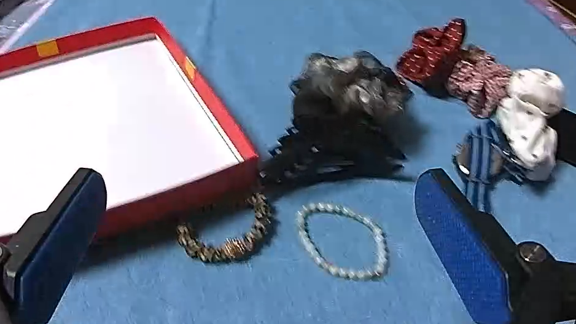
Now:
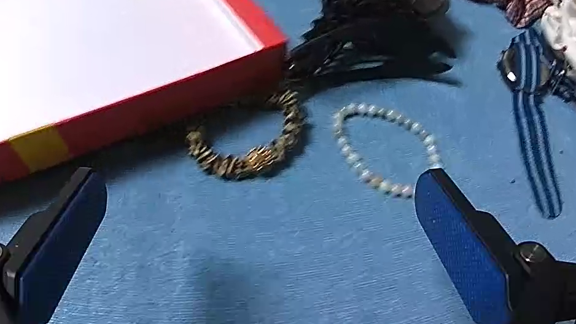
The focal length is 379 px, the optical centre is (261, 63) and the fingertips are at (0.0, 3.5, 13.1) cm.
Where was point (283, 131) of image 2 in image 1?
[254, 227]
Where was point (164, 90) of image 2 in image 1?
[159, 196]
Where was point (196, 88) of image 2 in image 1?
[184, 193]
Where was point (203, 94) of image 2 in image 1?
[190, 197]
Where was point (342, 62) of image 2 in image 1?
[308, 167]
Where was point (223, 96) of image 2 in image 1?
[206, 198]
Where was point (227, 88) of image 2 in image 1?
[210, 192]
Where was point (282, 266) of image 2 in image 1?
out of view
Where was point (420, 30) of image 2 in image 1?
[376, 137]
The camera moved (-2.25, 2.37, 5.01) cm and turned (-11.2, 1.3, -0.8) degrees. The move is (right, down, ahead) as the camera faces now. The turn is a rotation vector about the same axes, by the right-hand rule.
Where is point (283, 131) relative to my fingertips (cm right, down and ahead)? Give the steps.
In image 1: (254, 227)
Lens distortion: small
With the camera's turn undone = (254, 227) rotated by (11.2, -1.3, 0.8) degrees = (244, 145)
Shift in x = 244 - 283 = -39 px
Pixels from centre = 244 - 261 = -17 px
Depth = (focal length · move right - pixels from centre · move ahead) / shift = (379 · (-2.25) - (-17) · 5.01) / (-39) = (-852.75 - (-85.17)) / (-39) = -767.58 / (-39) = 19.7 cm
Right of the camera = (x - centre x) · depth / focal length = (283 - 261) · 19.7 / 379 = 1.1 cm
Down from the camera = (y - centre y) · depth / focal length = (131 - 63) · 19.7 / 379 = 3.5 cm
From the fingertips = (right, down, depth) - fingertips = (1.1, 3.5, 19.7) - (0.0, 3.5, 13.1) = (1.1, 0.0, 6.6) cm
Between the fingers? no
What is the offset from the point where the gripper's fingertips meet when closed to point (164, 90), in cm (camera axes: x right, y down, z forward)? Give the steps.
In image 1: (159, 196)
Lens distortion: too large to triangulate
Depth ≈ 17.3 cm
Right of the camera = (x - centre x) · depth / focal length = (164 - 261) · 17.3 / 379 = -4.4 cm
Down from the camera = (y - centre y) · depth / focal length = (90 - 63) · 17.3 / 379 = 1.2 cm
From the fingertips = (right, down, depth) - fingertips = (-4.4, 1.2, 17.3) - (0.0, 3.5, 13.1) = (-4.4, -2.3, 4.2) cm
Between the fingers? no
